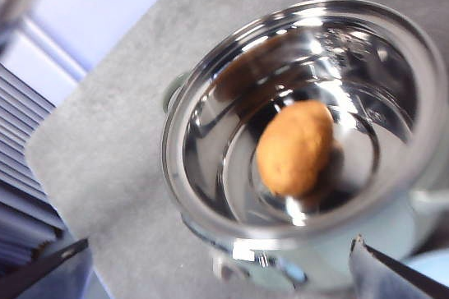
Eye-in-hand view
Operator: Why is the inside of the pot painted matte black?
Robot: The inside of the pot isn't matte black; it's shiny, silvery metal.
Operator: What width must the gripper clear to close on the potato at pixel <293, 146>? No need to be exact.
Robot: 0.07 m
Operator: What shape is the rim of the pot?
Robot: Round
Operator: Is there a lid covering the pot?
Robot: No, the pot is open at the top.
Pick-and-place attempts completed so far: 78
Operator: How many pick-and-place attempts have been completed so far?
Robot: 78 attempts
